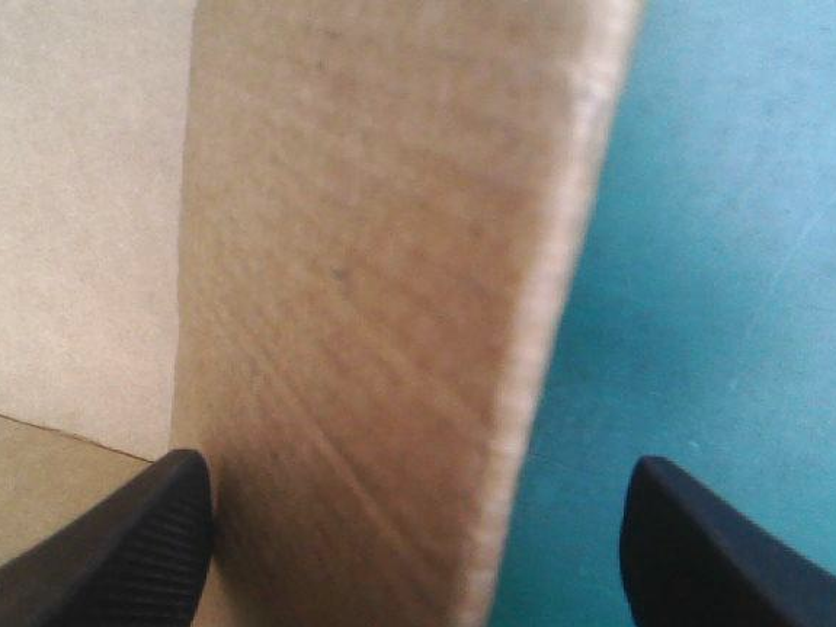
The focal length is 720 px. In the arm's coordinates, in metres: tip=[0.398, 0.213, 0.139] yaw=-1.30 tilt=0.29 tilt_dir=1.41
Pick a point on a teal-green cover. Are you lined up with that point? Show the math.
Teal-green cover: pixel (732, 218)
Spot straight below the gripper: (418, 504)
Offset right in the image ≈ 0.052 m
Offset up in the image ≈ 0.046 m
Image right, in the arm's axes = (cos(yaw), sin(yaw)) = (cos(-1.30), sin(-1.30)) = (0.267, -0.964)
Image up, in the arm's axes = (-sin(yaw), cos(yaw)) = (0.964, 0.267)
Move = offset right × image right + offset up × image up = 0.052 × (0.267, -0.964) + 0.046 × (0.964, 0.267) = (0.058, -0.038) m
Goal = tip + move = (0.398, 0.213) + (0.058, -0.038) = (0.456, 0.175) m
Distance to move = √(0.058² + (-0.038)²) = 0.069 m
Lined up (within 0.02 m)? 0.069 ≥ 0.02, so no
